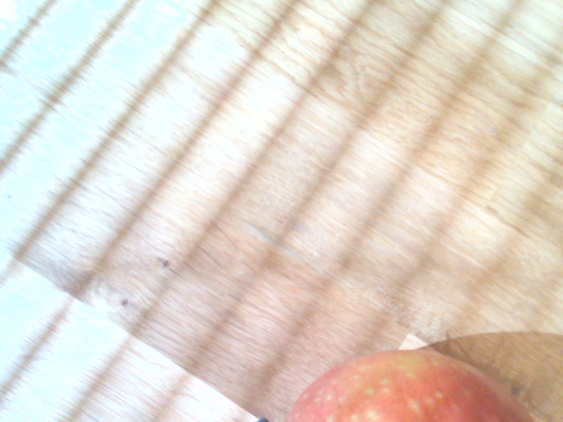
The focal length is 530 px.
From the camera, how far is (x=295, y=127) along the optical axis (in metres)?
0.179

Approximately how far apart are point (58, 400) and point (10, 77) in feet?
0.348

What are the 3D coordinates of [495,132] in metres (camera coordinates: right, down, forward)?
(0.071, -0.025, 0.180)

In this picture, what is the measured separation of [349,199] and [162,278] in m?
0.066

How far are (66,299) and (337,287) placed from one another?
8.7 centimetres

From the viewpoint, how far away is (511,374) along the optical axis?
173mm

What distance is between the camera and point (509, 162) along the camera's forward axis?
18.0cm

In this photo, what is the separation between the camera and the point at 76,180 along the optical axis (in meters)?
0.176

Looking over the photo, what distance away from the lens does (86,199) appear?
0.175 m

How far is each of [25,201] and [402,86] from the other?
0.130m

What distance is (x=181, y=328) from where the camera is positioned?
17.2cm

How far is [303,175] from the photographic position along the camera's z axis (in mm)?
177

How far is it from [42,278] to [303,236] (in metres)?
0.085

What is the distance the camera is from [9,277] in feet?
0.565

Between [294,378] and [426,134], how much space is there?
0.299ft

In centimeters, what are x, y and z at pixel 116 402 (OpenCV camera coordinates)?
(-5.2, 6.2, 16.9)

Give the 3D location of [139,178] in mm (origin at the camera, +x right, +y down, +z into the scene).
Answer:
(-47, -9, 176)

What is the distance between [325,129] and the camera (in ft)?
0.586
